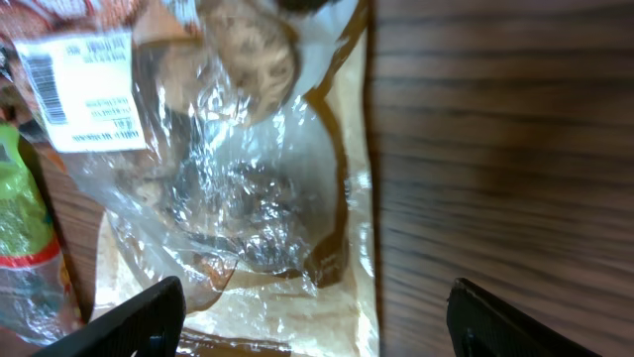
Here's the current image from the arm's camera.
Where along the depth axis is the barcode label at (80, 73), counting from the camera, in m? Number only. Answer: 0.108
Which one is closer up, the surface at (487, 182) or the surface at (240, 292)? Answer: surface at (487, 182)
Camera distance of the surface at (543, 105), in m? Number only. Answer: 0.096
